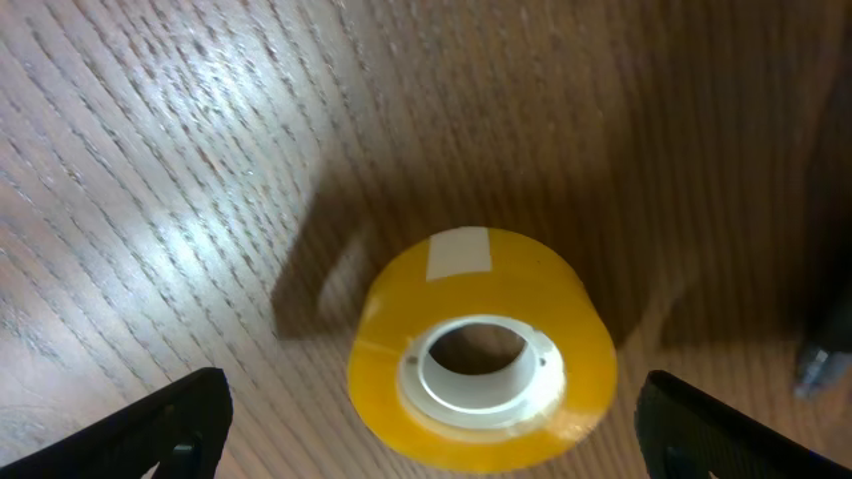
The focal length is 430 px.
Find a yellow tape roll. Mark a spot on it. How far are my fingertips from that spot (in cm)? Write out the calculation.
Where the fingertips would meet: pixel (425, 392), depth ≈ 9.5 cm
Yellow tape roll: pixel (489, 423), depth ≈ 9.7 cm
Ahead = object depth − fingertip depth = 9.7 − 9.5 = 0.2 cm
Right of the fingertips ≈ 1.4 cm
Down from the fingertips ≈ 0.8 cm
Straight-line distance = √(ahead² + right² + down²) = √(0.2² + 1.4² + 0.8²) = 1.6 cm
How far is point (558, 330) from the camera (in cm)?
8.2
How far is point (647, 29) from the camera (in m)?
0.075
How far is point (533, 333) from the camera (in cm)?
8.8
